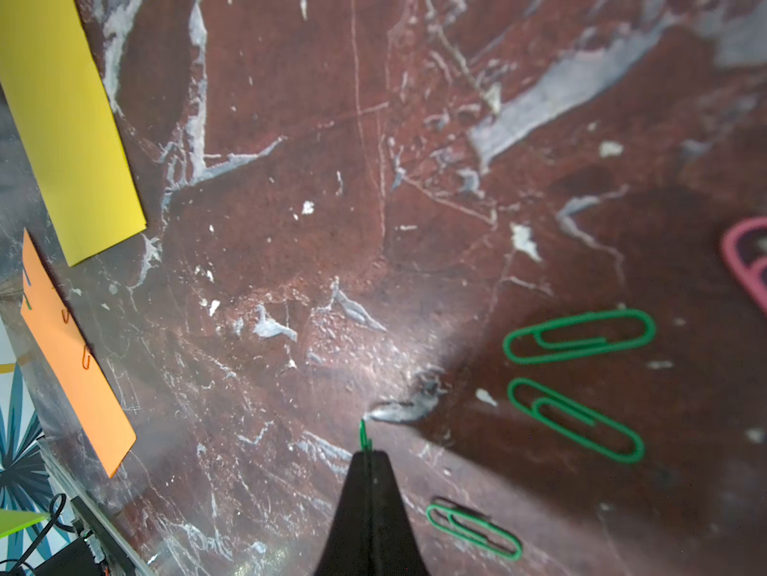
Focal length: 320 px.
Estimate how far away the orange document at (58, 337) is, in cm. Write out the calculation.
True span ≈ 21.0 cm
Opposite edges: (23, 271), (123, 457)
Apparent span = √((123 - 23)² + (457 - 271)²) = 211 px
Distance = focal length · true span / apparent span = 320 · 21.0 / 211 = 31.8 cm
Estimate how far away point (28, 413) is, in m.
0.605
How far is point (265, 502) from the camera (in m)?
0.172
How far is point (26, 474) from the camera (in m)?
0.615
